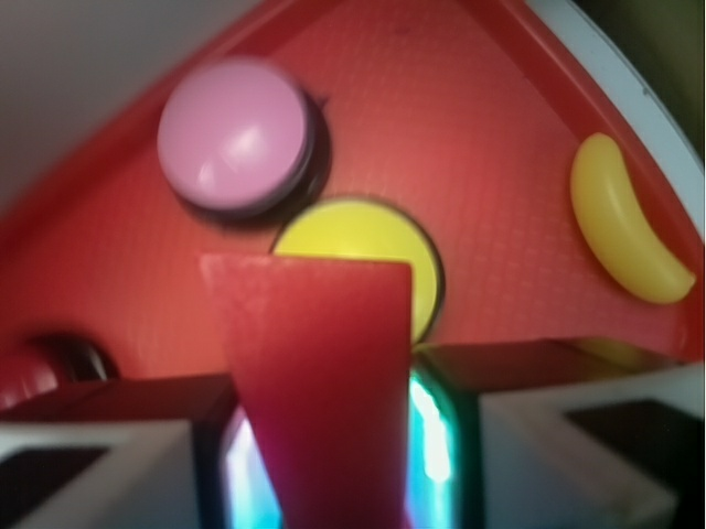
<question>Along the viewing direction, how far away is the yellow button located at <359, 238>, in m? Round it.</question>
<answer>0.15</answer>
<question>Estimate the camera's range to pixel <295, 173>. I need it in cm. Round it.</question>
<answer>17</answer>
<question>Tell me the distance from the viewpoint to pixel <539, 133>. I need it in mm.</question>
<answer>179</answer>
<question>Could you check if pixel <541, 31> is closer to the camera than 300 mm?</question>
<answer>yes</answer>
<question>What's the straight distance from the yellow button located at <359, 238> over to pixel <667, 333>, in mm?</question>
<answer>166</answer>
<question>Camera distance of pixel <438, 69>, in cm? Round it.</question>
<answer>18</answer>
